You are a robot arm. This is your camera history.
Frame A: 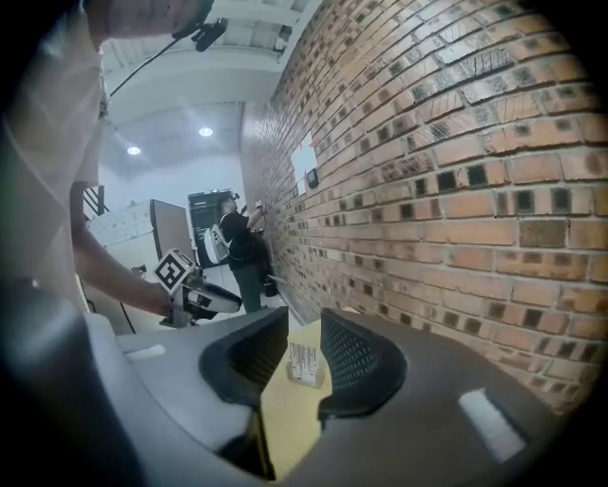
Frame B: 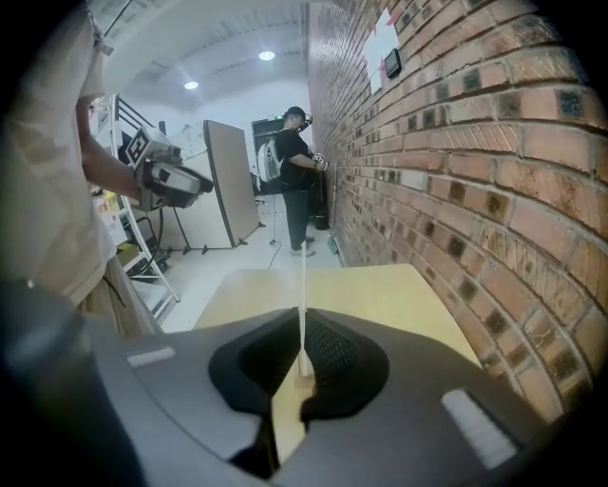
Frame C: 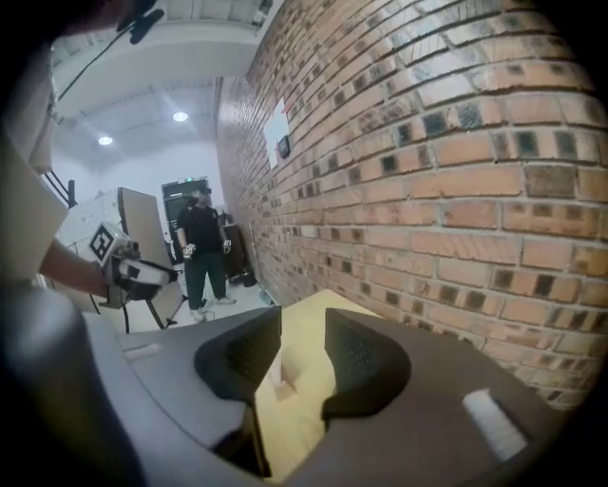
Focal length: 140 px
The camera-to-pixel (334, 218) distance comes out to 496mm.
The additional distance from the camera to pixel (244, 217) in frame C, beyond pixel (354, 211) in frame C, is 1461mm.
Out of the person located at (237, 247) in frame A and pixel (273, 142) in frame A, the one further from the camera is the person located at (237, 247) in frame A.
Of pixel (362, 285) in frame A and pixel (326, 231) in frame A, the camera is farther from pixel (326, 231) in frame A.
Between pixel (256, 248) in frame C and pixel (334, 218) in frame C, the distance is 1429mm.
